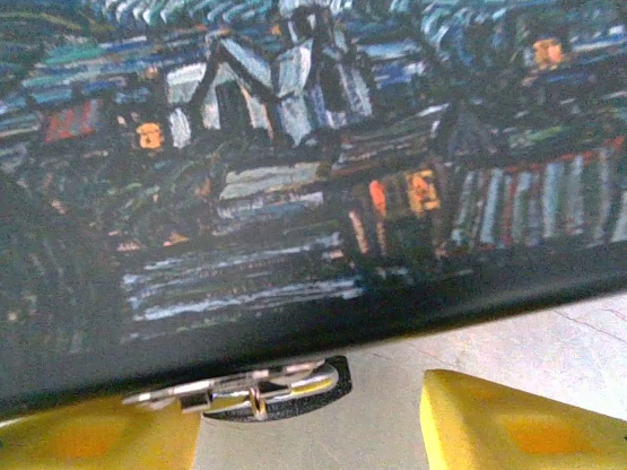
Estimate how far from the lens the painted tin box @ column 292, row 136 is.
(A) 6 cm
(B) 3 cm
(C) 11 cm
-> A
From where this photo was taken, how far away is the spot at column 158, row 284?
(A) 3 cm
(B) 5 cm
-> B
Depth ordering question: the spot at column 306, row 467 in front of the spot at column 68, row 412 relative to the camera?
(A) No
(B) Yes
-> A
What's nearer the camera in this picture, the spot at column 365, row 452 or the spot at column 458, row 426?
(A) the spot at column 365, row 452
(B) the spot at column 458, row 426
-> B
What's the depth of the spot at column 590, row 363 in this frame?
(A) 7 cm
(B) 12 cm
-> B
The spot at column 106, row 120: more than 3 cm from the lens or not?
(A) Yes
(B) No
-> A
